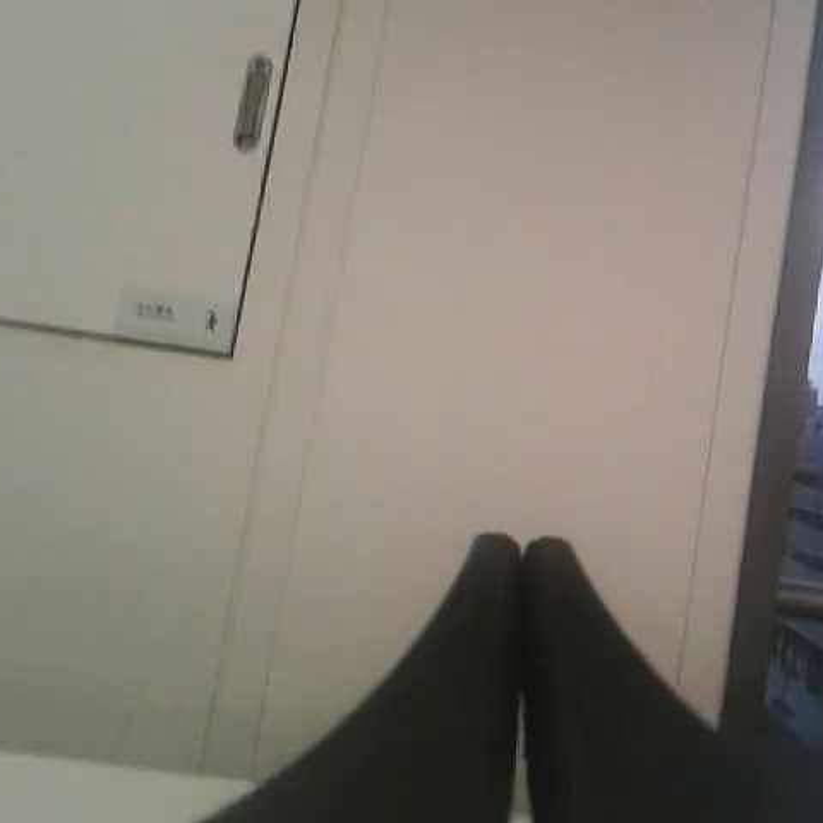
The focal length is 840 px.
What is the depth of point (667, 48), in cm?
120.1
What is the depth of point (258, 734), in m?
1.037
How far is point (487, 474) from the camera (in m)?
1.097
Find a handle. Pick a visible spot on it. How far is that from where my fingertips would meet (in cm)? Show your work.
Where the fingertips would meet: at (515, 601), depth ≈ 12.0 cm
Handle: at (251, 103), depth ≈ 116.4 cm
Ahead = object depth - fingertip depth = 116.4 - 12.0 = 104.4 cm
Right of the fingertips ≈ -36.7 cm
Down from the fingertips ≈ -40.6 cm
Straight-line distance = sqrt(ahead^2 + right^2 + down^2) = sqrt(104.4^2 + (-36.7)^2 + (-40.6)^2) = 117.9 cm
